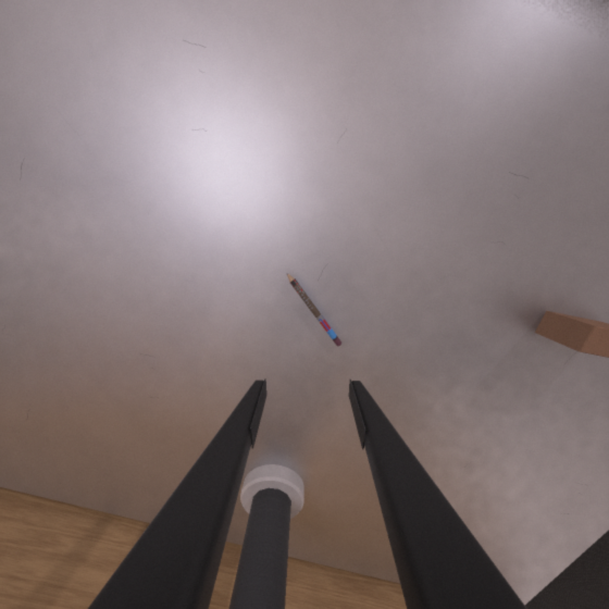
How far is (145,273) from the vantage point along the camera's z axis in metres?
0.249

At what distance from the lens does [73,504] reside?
1.175 ft

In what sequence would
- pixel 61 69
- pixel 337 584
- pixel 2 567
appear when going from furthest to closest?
pixel 337 584 > pixel 2 567 > pixel 61 69

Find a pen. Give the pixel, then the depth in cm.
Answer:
(313,310), 24.9 cm

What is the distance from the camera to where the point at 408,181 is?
217mm

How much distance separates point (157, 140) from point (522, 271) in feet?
1.261

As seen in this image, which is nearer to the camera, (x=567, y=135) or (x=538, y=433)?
(x=567, y=135)

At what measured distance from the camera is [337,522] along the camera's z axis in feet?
1.175

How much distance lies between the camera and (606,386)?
278 millimetres

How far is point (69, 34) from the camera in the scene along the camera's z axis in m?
0.191

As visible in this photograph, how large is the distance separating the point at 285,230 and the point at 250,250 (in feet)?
0.139

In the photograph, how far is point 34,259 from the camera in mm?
246

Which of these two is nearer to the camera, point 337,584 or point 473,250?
point 473,250

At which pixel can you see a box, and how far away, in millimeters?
(575,333), 221 millimeters

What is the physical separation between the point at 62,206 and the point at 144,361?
0.599 feet

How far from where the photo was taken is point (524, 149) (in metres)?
0.208

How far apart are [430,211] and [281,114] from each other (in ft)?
0.542

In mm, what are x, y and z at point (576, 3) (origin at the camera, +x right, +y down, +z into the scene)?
(213, -235, 179)

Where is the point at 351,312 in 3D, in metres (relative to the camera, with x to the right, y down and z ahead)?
(0.053, 0.009, 0.257)
